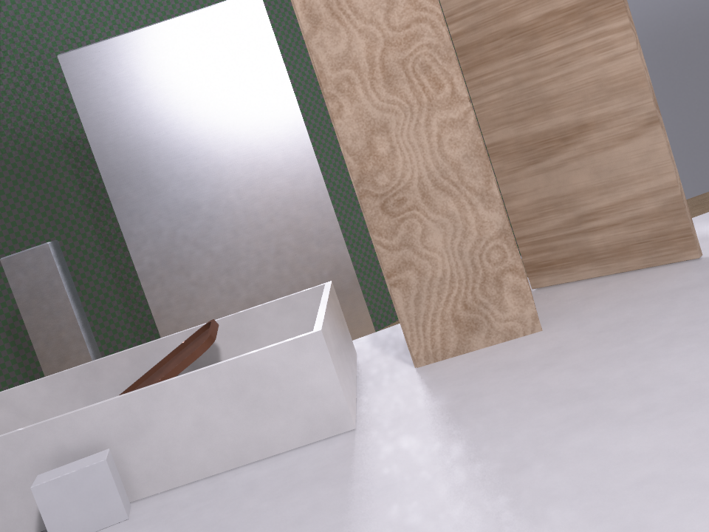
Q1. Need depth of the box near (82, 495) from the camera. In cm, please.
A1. 104 centimeters

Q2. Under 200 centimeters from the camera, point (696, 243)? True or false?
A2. True

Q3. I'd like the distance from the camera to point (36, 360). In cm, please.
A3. 410 centimeters

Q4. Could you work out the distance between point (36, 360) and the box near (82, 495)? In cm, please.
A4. 324 centimeters

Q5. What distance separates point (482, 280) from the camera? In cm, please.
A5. 125 centimeters

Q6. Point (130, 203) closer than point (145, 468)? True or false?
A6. False

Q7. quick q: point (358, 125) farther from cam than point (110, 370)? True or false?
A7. False

